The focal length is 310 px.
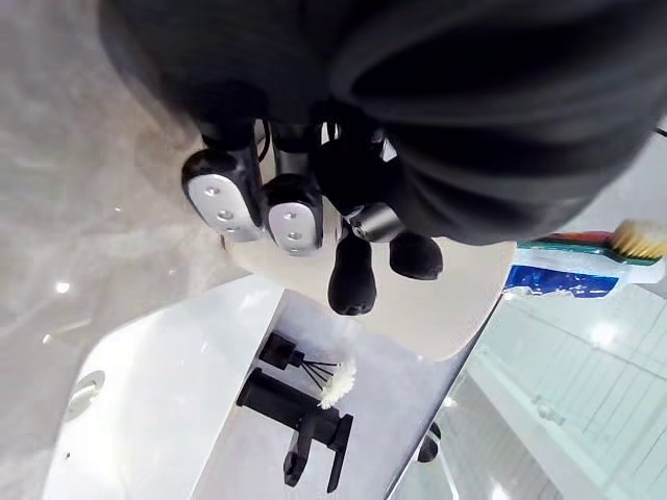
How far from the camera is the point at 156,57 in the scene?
67mm

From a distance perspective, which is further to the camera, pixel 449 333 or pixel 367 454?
pixel 367 454

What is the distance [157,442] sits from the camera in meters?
0.385

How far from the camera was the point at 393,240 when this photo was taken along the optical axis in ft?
0.358

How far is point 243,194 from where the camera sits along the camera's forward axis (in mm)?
91

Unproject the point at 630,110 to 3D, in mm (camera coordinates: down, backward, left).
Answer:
(-26, -54, -49)

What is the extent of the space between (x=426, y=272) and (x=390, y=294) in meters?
0.057

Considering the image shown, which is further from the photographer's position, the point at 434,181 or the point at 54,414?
the point at 54,414

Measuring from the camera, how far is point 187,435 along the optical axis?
39.8 centimetres

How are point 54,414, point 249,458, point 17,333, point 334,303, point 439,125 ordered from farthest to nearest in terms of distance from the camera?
point 249,458 > point 54,414 > point 17,333 > point 334,303 > point 439,125

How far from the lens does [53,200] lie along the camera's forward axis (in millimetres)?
142

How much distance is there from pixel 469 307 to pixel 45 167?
20.5 centimetres

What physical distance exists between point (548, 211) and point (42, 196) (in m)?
0.190

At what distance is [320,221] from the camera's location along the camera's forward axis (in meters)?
0.100

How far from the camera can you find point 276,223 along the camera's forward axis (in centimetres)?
9.7

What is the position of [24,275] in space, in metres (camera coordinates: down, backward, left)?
(0.006, -0.145, 0.147)

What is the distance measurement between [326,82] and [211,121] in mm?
30
